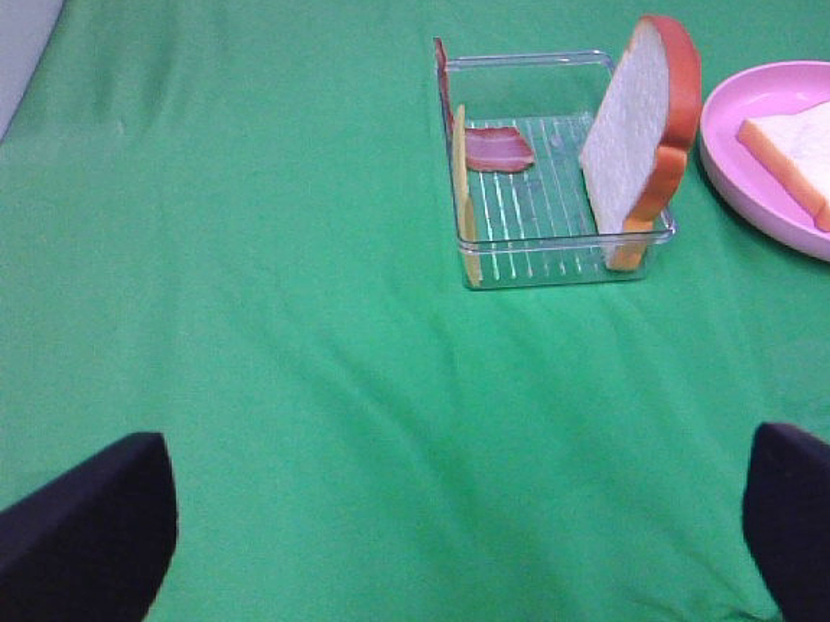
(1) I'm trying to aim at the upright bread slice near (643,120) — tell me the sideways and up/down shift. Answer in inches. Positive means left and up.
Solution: (-4.4, +0.7)
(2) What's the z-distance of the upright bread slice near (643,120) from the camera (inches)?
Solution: 16.5
